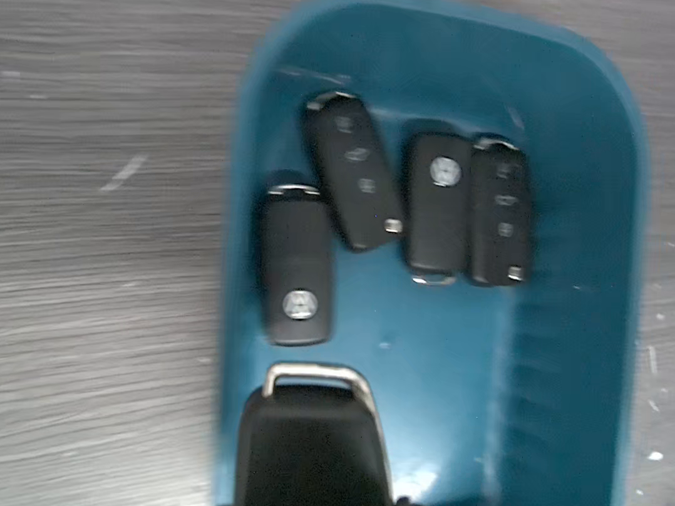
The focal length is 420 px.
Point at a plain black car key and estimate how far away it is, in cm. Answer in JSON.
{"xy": [340, 131], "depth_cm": 18.0}
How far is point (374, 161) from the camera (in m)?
0.185
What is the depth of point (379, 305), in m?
0.209
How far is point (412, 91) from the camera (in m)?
0.190
